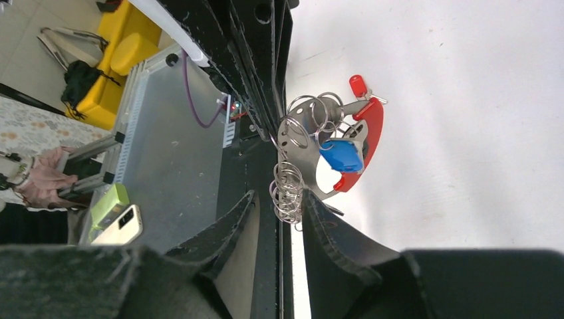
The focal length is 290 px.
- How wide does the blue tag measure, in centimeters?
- About 2.8 cm
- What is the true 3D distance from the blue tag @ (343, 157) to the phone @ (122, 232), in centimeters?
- About 62.2 cm
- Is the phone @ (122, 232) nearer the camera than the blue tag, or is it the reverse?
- The blue tag
